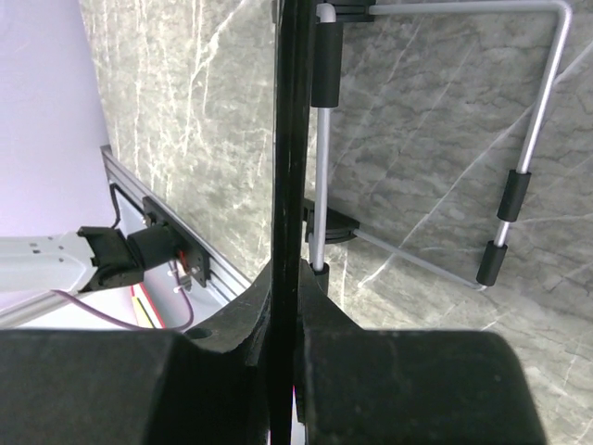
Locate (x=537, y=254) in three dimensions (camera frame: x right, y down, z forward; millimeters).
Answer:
(126, 18, 195)

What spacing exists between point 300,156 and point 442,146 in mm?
163

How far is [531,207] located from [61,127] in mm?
756

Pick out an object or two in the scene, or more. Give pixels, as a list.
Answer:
- wire stand (547, 93)

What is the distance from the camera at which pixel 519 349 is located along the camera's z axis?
0.726 ft

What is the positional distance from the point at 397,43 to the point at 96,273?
0.46 m

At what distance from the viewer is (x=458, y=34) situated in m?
0.19

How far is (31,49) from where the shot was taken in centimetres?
58.0

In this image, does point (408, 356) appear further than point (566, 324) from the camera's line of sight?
No

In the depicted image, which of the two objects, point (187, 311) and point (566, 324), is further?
point (187, 311)

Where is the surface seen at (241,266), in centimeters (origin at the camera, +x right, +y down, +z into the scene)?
(-7.9, 5.8, 46.1)

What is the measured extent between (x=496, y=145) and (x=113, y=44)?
0.55 meters

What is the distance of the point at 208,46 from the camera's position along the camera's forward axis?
0.35 meters

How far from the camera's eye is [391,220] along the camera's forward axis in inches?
10.25

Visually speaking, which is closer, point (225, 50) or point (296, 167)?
point (296, 167)

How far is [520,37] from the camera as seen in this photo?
6.62 inches

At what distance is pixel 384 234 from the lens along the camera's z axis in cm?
26.9

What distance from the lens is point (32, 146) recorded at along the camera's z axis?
64.6 cm
